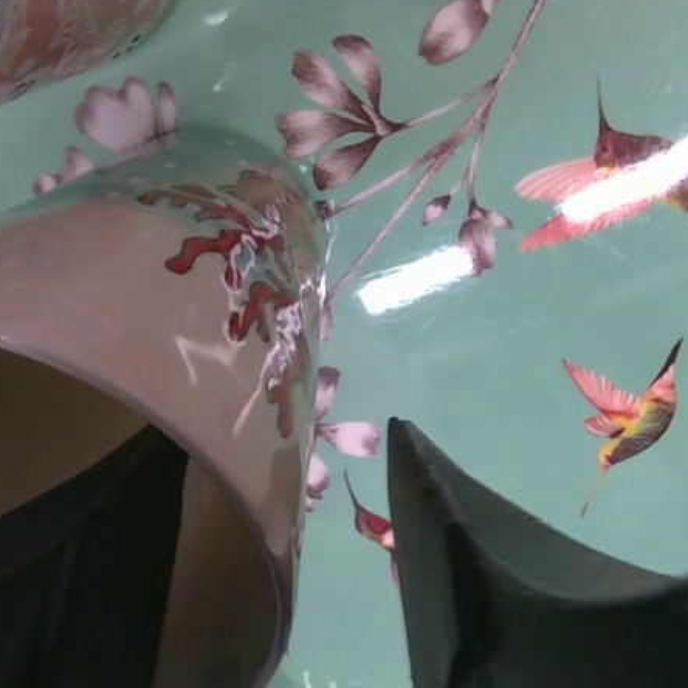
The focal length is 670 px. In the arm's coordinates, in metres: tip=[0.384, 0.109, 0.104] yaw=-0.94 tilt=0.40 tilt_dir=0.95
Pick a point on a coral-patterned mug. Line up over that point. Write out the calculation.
Coral-patterned mug: at (112, 315)
Spot straight below the gripper: (286, 431)
Error right in the picture ≈ -0.017 m
Error up in the picture ≈ 0.047 m
Picture right, in the arm's axes = (cos(yaw), sin(yaw)) = (cos(-0.94), sin(-0.94)) = (0.590, -0.808)
Picture up, in the arm's axes = (-sin(yaw), cos(yaw)) = (0.808, 0.590)
Move = error right * picture right + error up * picture up = -0.017 * (0.590, -0.808) + 0.047 * (0.808, 0.590) = (0.028, 0.041) m
New position = tip + move = (0.384, 0.109) + (0.028, 0.041) = (0.412, 0.150) m
Length of the move = sqrt(0.028^2 + 0.041^2) = 0.050 m
Already lined up (within 0.02 m)? 0.050 >= 0.02, so no
